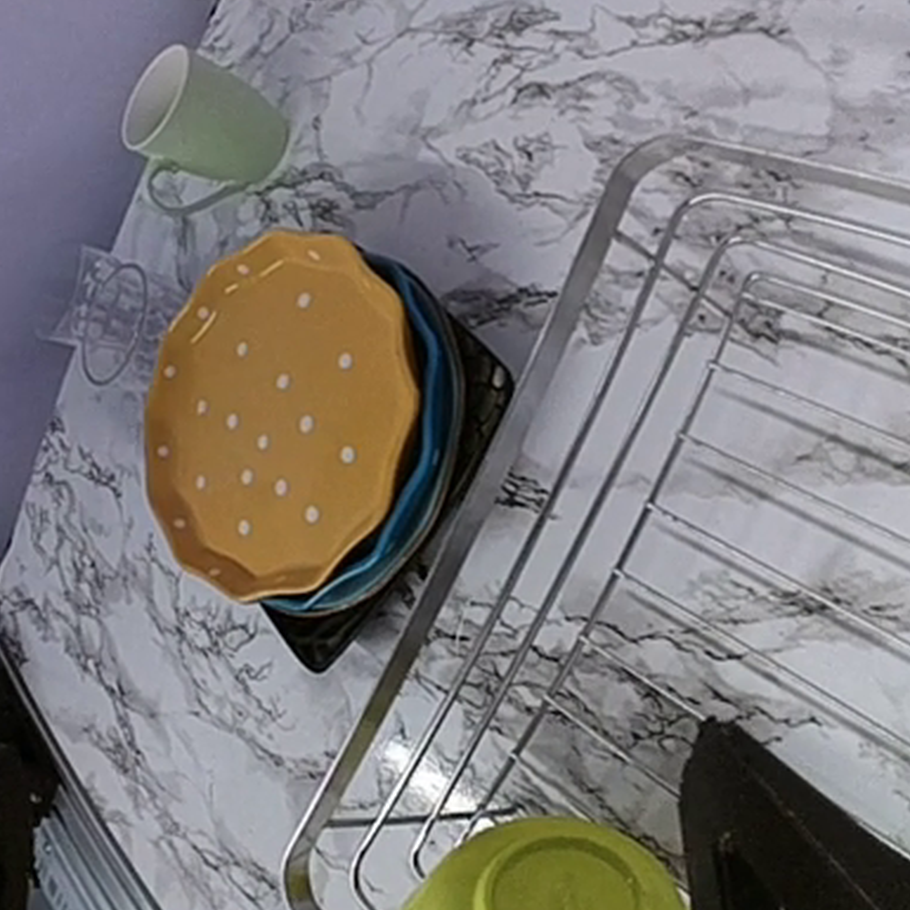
In the approach direction, what's the distance between the fingertips and the lime green bowl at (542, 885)? (in centimetres) -> 6.8 centimeters
Looking at the image, is the blue plate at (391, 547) situated on the gripper's left or right? -> right
Determine if the end effector, advanced 16 centimeters along its pointing direction, would still be short of the blue plate. -> yep
How far above or below the gripper's pointing line does the lime green bowl sit in the in-hand camera? (in centimetres) -> 16.1 centimeters down
Left or right of the gripper: the lime green bowl? -> right
